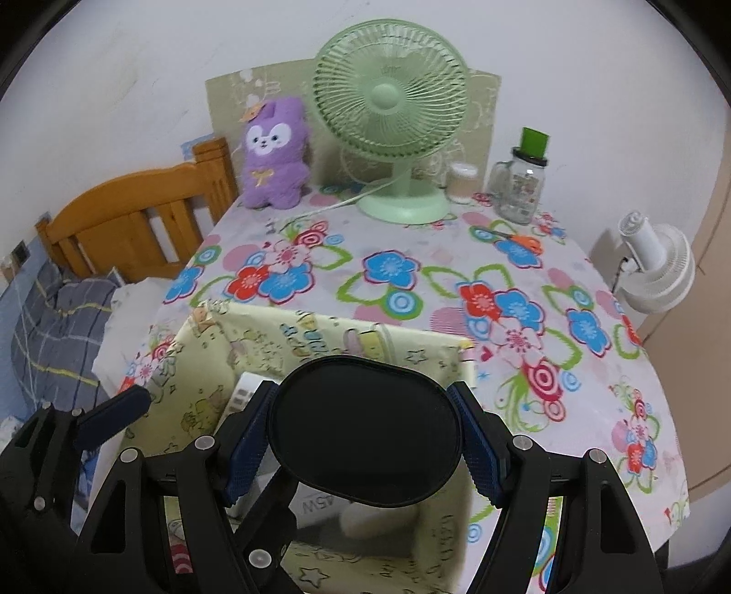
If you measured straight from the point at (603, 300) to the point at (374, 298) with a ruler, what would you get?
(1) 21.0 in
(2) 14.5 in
2

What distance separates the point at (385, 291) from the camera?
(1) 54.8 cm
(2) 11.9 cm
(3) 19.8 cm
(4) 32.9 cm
4

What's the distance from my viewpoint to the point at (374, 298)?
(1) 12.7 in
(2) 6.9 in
1

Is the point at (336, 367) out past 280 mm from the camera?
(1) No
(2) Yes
1

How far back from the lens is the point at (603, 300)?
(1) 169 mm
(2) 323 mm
2

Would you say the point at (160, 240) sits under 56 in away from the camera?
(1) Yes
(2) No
1

